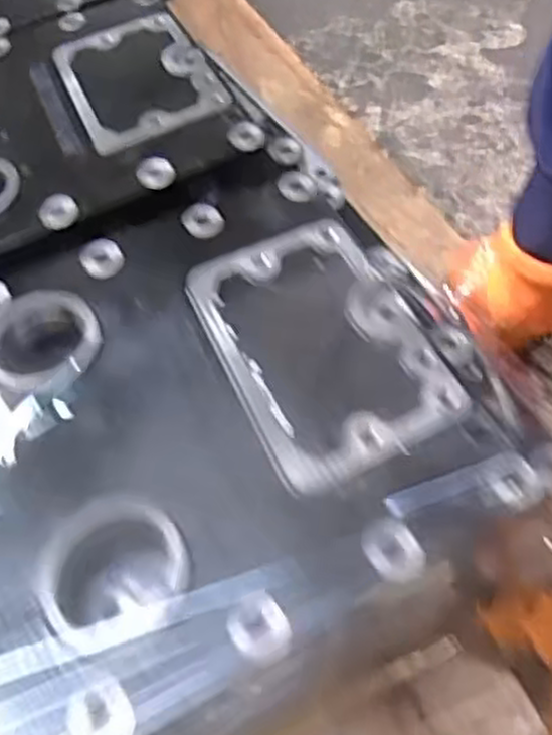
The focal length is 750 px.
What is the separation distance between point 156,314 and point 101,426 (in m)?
0.059

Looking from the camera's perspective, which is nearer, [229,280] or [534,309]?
[229,280]

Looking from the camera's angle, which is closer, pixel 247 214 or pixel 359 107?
pixel 247 214

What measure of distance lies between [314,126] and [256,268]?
13.12 inches

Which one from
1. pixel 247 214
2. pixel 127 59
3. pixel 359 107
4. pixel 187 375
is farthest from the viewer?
pixel 359 107

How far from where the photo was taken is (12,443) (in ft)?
1.108

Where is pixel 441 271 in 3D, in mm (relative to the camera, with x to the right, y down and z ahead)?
(125, -73, 563)

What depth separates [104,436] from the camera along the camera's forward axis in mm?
337

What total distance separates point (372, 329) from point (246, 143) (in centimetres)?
13.7

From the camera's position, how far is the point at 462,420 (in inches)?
13.29

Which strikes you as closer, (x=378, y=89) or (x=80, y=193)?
(x=80, y=193)

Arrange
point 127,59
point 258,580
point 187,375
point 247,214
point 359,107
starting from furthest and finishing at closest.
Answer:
1. point 359,107
2. point 127,59
3. point 247,214
4. point 187,375
5. point 258,580

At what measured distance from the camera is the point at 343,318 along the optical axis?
36.9 cm

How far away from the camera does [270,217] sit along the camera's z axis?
40.0 centimetres

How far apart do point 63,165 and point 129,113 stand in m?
0.053

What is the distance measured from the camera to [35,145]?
43.2cm

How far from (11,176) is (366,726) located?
33.1 centimetres

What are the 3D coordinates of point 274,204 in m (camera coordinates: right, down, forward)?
(0.000, -0.090, 0.405)

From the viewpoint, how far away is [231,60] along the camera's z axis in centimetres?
73.4

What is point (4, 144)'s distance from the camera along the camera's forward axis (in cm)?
43.8

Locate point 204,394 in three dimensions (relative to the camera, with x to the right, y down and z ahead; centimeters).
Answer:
(-3.1, 0.9, 34.6)

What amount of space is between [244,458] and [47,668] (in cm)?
9.8

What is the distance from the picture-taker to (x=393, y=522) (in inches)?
12.46
